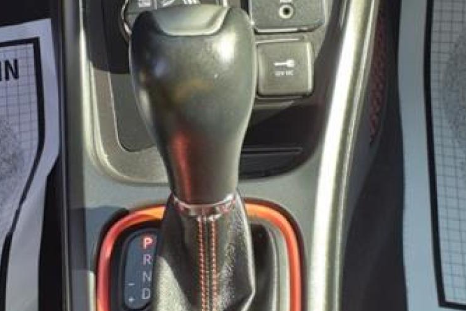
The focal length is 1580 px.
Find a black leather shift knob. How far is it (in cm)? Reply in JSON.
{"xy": [196, 94], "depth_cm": 69.6}
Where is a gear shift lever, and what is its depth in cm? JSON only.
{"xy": [202, 213], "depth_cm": 75.8}
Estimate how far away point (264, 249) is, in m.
0.828
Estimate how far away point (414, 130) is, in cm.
109.6
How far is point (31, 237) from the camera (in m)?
1.038
